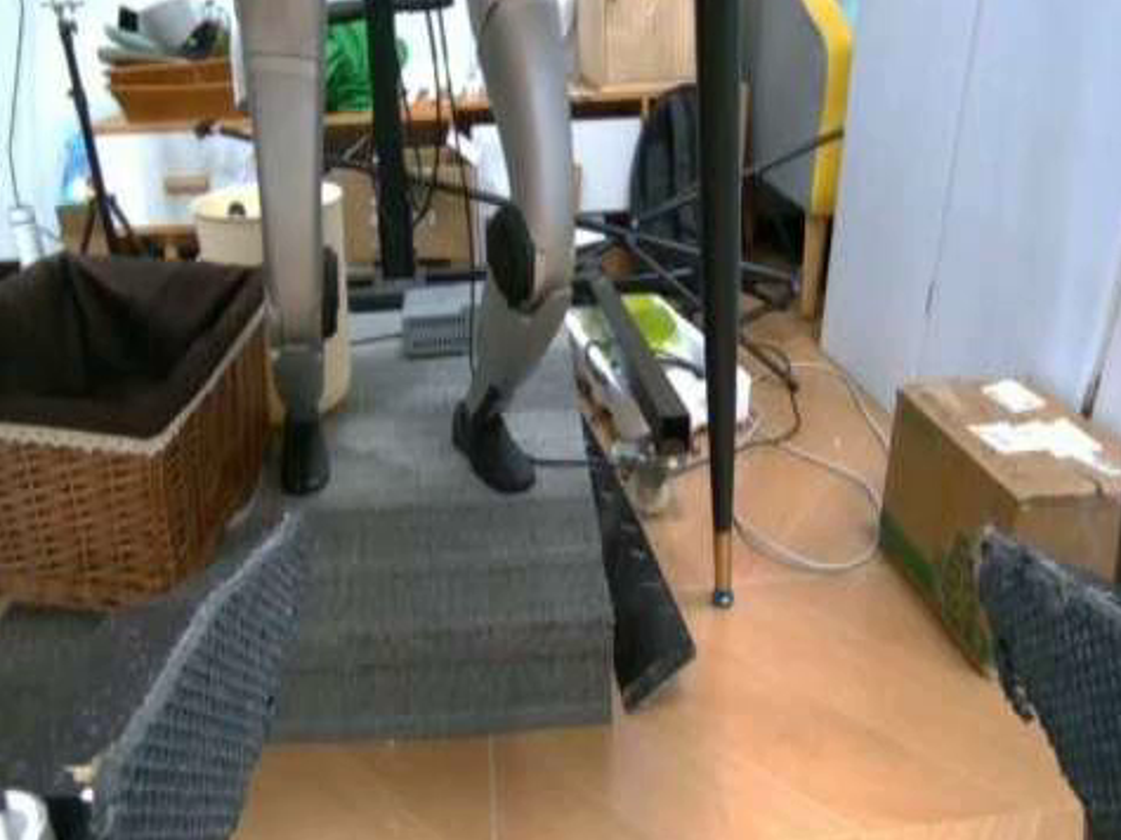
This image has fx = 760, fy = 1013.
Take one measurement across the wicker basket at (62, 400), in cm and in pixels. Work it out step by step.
Actual span: about 48.6 cm
Edge pixels: (62, 253), (62, 607)
Span in pixels = 607 - 253 = 354 px
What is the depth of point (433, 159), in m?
2.069
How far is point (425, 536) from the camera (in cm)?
108.4
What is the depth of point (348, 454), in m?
1.280
